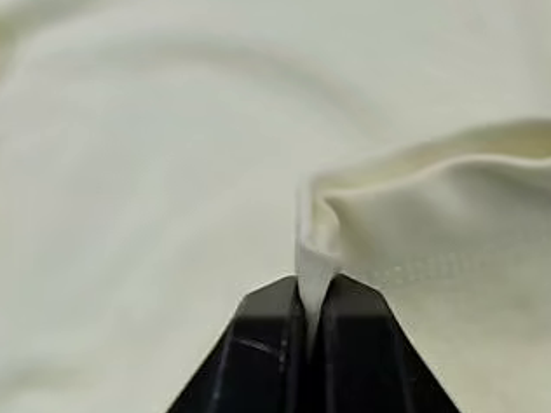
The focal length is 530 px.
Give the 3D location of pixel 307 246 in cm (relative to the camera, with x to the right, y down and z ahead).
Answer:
(0.6, 0.7, 9.4)

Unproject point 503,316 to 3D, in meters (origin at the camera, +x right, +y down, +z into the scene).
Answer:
(0.048, 0.023, 0.107)

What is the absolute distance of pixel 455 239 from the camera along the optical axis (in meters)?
0.106

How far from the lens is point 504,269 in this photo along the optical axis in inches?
4.21

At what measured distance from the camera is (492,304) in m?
0.108

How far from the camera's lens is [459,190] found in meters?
0.102

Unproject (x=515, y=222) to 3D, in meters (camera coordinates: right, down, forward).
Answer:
(0.049, 0.003, 0.105)

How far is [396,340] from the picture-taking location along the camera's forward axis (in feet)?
0.231

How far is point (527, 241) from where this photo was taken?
4.17 inches

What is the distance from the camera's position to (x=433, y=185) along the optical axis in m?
0.101

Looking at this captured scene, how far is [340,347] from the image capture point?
70 millimetres

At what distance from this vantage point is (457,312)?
0.357 feet
